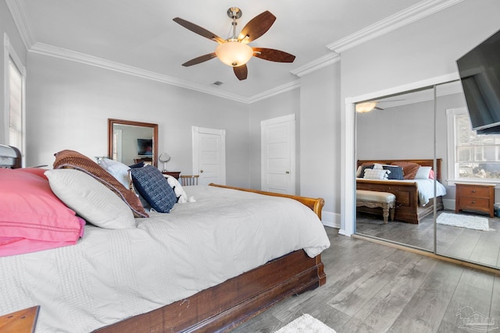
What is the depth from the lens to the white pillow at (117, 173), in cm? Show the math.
Opposite edges: (99, 159), (130, 186)
Actual span across the line of sight ≈ 32.9 cm
Span in pixels = √((130 - 99)² + (186 - 159)²) = 41 px
Focal length ≈ 220 px
Depth = focal length × actual span / span in pixels = 220 × 32.9 / 41 = 176.5 cm
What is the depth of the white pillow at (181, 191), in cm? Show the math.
Opposite edges: (163, 174), (189, 202)
Actual span across the line of sight ≈ 35.5 cm
Span in pixels = √((189 - 163)² + (202 - 174)²) = 38 px
Depth = focal length × actual span / span in pixels = 220 × 35.5 / 38 = 205.5 cm
